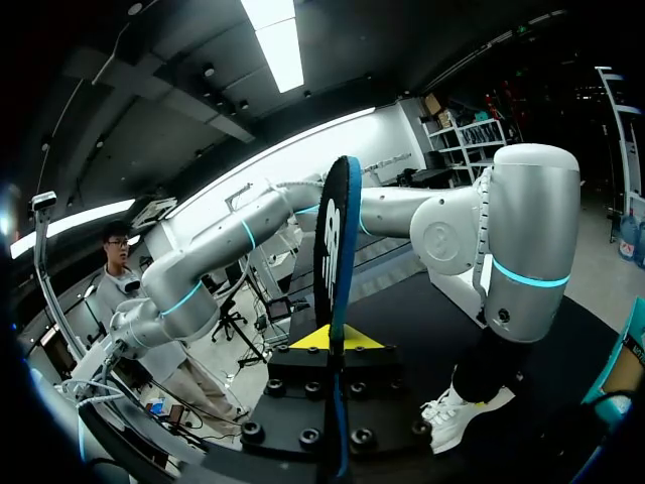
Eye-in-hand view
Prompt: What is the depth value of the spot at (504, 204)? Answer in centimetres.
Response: 14.4

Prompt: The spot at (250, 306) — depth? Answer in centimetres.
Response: 328.0

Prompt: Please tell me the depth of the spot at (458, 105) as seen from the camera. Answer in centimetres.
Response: 258.5

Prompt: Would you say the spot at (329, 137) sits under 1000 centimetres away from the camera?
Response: Yes

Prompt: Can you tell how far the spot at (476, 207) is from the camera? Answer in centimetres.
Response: 18.6

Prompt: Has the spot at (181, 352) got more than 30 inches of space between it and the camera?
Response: Yes

